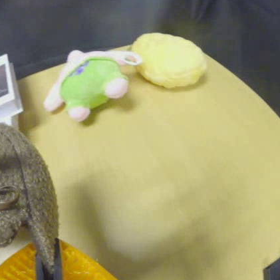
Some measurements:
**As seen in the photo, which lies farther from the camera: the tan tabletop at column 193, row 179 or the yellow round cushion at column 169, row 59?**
the yellow round cushion

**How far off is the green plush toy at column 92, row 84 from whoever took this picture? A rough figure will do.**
40 centimetres

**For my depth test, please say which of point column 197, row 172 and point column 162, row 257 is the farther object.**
point column 197, row 172

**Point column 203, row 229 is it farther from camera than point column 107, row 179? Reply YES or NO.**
NO

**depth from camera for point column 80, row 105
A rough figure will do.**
41 centimetres

